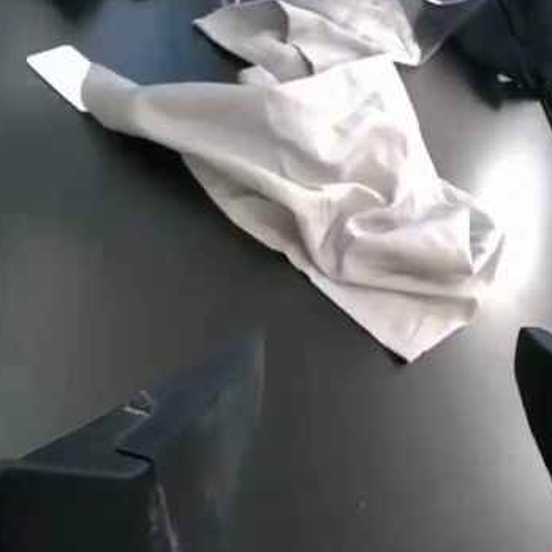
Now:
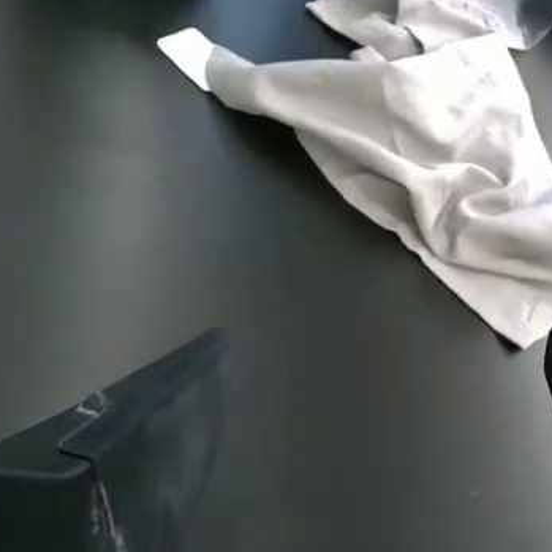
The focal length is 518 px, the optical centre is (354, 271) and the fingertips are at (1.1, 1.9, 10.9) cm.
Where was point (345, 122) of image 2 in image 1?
[230, 145]
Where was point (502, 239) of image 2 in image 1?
[386, 257]
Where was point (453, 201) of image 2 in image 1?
[339, 221]
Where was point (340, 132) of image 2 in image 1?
[225, 155]
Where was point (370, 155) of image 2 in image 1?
[256, 178]
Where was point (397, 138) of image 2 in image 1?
[284, 160]
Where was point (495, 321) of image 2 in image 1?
[383, 336]
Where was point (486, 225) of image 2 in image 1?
[371, 243]
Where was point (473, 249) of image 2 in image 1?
[360, 266]
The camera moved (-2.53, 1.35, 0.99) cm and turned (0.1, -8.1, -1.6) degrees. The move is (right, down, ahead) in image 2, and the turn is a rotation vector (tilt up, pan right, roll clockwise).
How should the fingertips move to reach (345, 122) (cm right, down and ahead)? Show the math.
Match in image 1: (230, 145)
Lens distortion: small
Without the rotation = (230, 145) rotated by (-0.1, 8.1, 1.6) degrees = (309, 146)
Shift in x = 309 - 345 = -36 px
Pixels from centre = 309 - 354 = -45 px
Depth = (focal length * move right - pixels from centre * move ahead) / shift = (518 * (-2.53) - (-45) * 0.99) / (-36) = (-1310.54 - (-44.55)) / (-36) = -1265.99 / (-36) = 35.2 cm
Right of the camera = (x - centre x) * depth / focal length = (345 - 354) * 35.2 / 518 = -0.6 cm
Down from the camera = (y - centre y) * depth / focal length = (122 - 271) * 35.2 / 518 = -10.1 cm
From the fingertips = (right, down, depth) - fingertips = (-0.6, -10.1, 35.2) - (1.1, 1.9, 10.9) = (-1.7, -12.0, 24.3) cm
Would closing now pinch that exact spot? no
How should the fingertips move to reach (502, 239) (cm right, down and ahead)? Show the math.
Match in image 1: (386, 257)
Lens distortion: small
Without the rotation = (386, 257) rotated by (-0.1, 8.1, 1.6) degrees = (461, 260)
Shift in x = 461 - 502 = -41 px
Pixels from centre = 461 - 354 = 107 px
Depth = (focal length * move right - pixels from centre * move ahead) / shift = (518 * (-2.53) - 107 * 0.99) / (-41) = (-1310.54 - 105.93) / (-41) = -1416.47 / (-41) = 34.5 cm
Right of the camera = (x - centre x) * depth / focal length = (502 - 354) * 34.5 / 518 = 9.9 cm
Down from the camera = (y - centre y) * depth / focal length = (239 - 271) * 34.5 / 518 = -2.1 cm
From the fingertips = (right, down, depth) - fingertips = (9.9, -2.1, 34.5) - (1.1, 1.9, 10.9) = (8.8, -4.0, 23.6) cm
Would closing now pinch that exact spot? no
